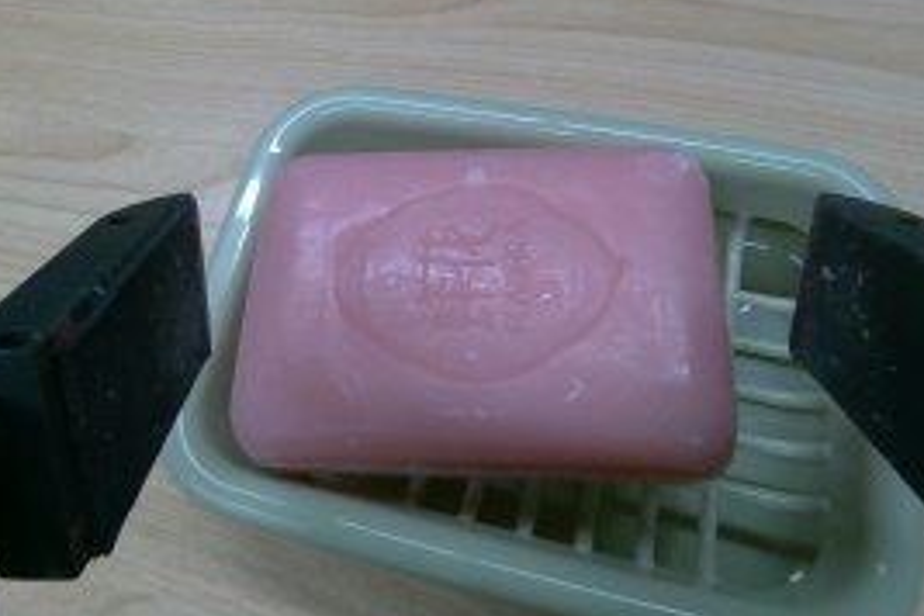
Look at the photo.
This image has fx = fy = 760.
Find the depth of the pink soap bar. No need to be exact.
115mm
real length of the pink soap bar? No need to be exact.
75mm
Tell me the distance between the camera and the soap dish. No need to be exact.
118mm
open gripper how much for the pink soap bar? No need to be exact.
51mm
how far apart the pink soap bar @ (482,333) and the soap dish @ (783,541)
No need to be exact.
58mm
